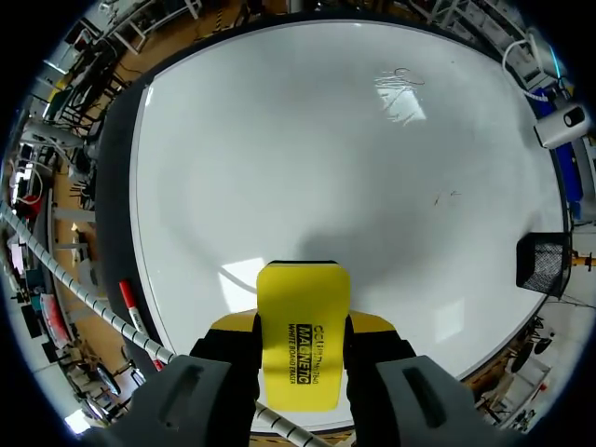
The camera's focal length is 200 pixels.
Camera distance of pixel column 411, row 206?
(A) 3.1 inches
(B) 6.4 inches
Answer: B
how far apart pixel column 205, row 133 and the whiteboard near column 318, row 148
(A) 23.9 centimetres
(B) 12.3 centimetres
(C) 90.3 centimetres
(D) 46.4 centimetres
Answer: B
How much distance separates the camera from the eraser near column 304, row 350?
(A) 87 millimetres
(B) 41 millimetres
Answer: A
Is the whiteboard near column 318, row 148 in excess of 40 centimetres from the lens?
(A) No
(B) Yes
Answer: A
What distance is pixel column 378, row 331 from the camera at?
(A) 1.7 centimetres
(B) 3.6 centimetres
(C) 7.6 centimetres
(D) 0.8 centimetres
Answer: C
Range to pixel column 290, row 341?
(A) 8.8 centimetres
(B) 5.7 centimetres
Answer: A
